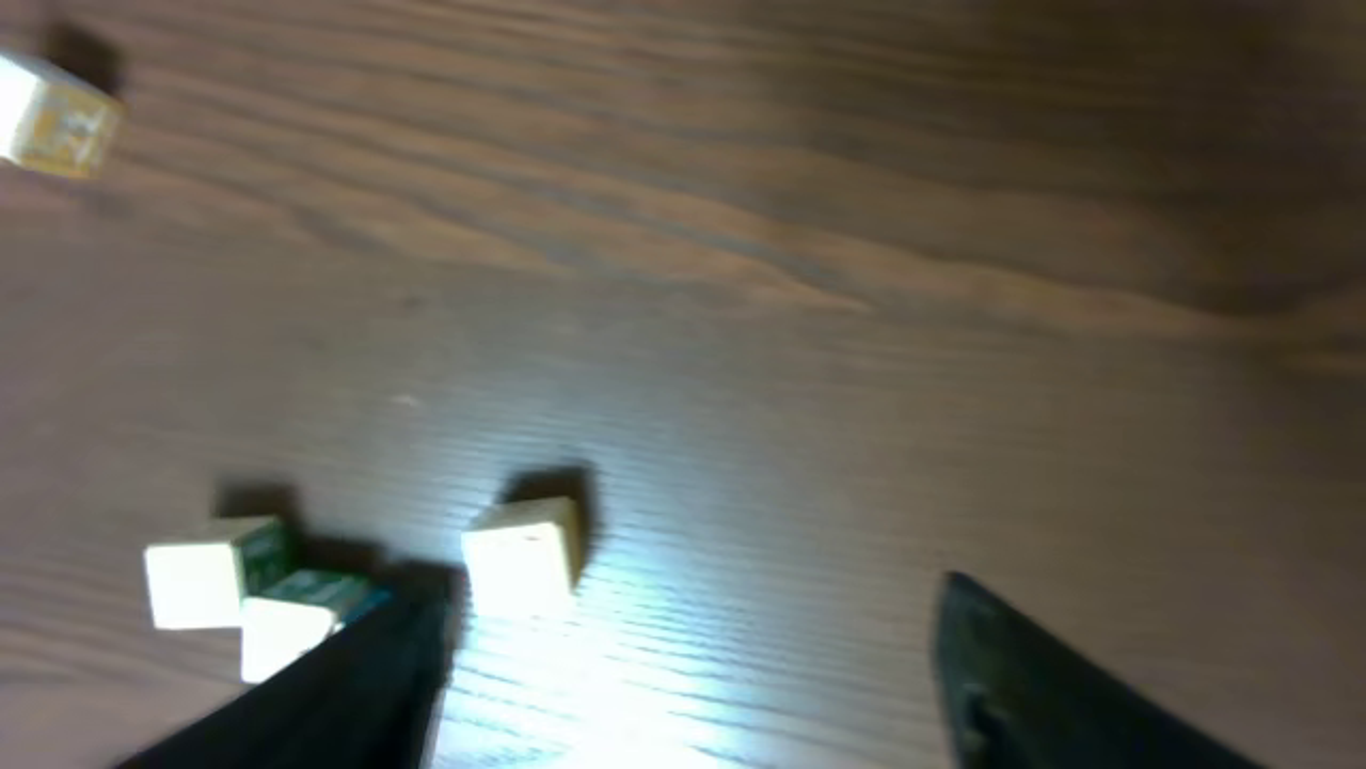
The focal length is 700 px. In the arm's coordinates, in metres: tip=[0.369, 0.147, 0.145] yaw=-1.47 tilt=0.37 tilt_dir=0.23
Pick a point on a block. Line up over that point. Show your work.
Block: pixel (225, 562)
Where the gripper would land: (699, 454)
Gap right in the picture ≈ -0.158 m
Gap up in the picture ≈ -0.034 m
Picture right, in the arm's axes = (cos(yaw), sin(yaw)) = (cos(-1.47), sin(-1.47)) = (0.101, -0.995)
Picture up, in the arm's axes = (-sin(yaw), cos(yaw)) = (0.995, 0.101)
Move = gap right × picture right + gap up × picture up = -0.158 × (0.101, -0.995) + (-0.034) × (0.995, 0.101) = (-0.050, 0.154) m
Goal = tip + move = (0.369, 0.147) + (-0.050, 0.154) = (0.319, 0.301) m
Distance to move = √((-0.050)² + 0.154²) = 0.162 m
Already lined up (within 0.02 m)? 0.162 ≥ 0.02, so no
